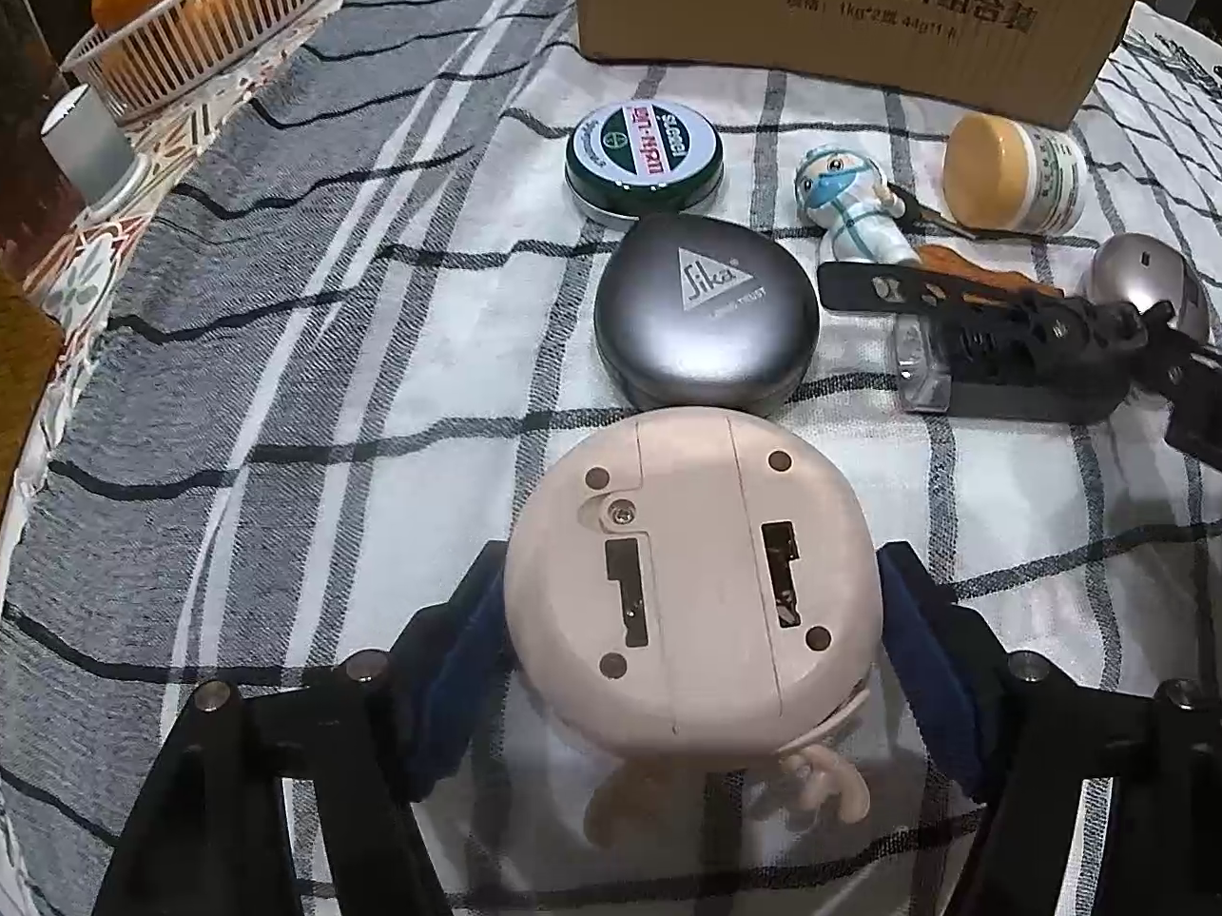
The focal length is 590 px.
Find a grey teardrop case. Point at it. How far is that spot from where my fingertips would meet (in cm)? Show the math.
Where the fingertips would meet: pixel (695, 552), depth ≈ 13.1 cm
Grey teardrop case: pixel (708, 315), depth ≈ 12.6 cm
Forward = object depth - fingertip depth = 12.6 - 13.1 = -0.5 cm
Right of the fingertips ≈ 0.3 cm
Down from the fingertips ≈ -5.3 cm
Distance = sqrt(forward^2 + right^2 + down^2) = sqrt((-0.5)^2 + 0.3^2 + (-5.3)^2) = 5.3 cm
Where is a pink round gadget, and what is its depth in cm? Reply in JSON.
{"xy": [689, 591], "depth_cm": 9.1}
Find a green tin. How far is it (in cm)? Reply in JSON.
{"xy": [647, 158], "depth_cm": 16.1}
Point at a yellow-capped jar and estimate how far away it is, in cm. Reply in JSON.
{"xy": [1013, 172], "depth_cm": 15.2}
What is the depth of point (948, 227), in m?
0.180
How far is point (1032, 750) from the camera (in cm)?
5.5
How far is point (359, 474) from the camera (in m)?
0.130
